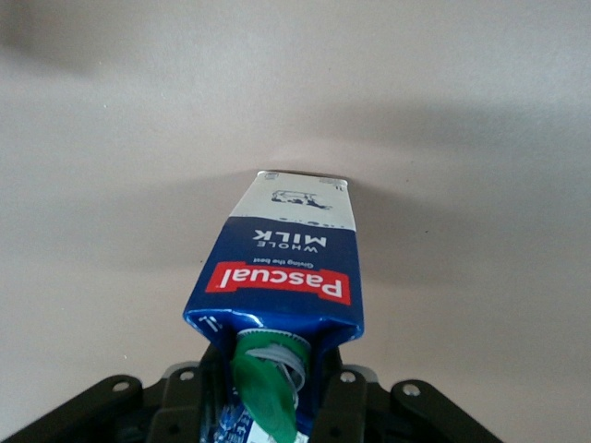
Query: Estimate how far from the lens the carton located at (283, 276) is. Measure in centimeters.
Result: Around 14.2 cm.
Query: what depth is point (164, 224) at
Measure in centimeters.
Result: Around 34.0 cm.
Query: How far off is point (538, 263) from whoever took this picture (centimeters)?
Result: Around 33.1 cm.
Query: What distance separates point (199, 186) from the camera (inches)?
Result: Around 12.8 in.
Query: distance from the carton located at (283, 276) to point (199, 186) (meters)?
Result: Around 0.209 m.
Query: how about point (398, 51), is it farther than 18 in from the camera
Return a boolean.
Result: False
